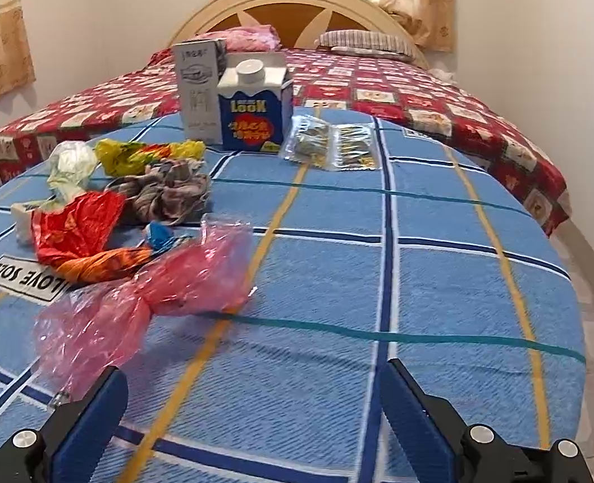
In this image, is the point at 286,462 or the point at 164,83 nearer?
the point at 286,462

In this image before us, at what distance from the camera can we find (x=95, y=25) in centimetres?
209.7

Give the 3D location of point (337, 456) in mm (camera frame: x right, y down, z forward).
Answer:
(17, 75, 104)

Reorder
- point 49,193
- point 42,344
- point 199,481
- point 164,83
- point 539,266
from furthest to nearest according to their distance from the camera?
point 164,83 > point 49,193 > point 539,266 > point 42,344 > point 199,481

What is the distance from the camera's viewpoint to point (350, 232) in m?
0.236

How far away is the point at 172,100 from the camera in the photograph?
67.2cm

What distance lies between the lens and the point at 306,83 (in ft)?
2.432

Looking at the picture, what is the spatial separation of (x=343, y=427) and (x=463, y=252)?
14.9 cm

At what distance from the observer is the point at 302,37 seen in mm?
2211

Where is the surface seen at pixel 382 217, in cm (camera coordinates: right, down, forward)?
(6.4, -1.9, 25.3)

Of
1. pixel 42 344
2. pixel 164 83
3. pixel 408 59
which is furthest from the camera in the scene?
pixel 408 59

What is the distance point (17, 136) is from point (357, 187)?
0.954m

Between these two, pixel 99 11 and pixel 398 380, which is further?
pixel 99 11

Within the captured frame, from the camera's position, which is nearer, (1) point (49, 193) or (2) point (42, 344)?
(2) point (42, 344)

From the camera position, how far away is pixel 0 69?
4.297ft

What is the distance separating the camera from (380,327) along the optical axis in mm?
164

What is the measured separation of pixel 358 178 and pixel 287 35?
7.879 feet

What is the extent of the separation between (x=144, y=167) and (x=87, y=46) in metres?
2.769

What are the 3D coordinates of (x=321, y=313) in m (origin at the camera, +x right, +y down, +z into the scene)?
(0.013, 0.036, 0.173)

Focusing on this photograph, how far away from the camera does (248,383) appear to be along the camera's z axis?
0.136 meters

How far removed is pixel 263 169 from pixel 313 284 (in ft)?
0.561

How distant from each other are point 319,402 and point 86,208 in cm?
19.6

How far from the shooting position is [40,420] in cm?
10.3
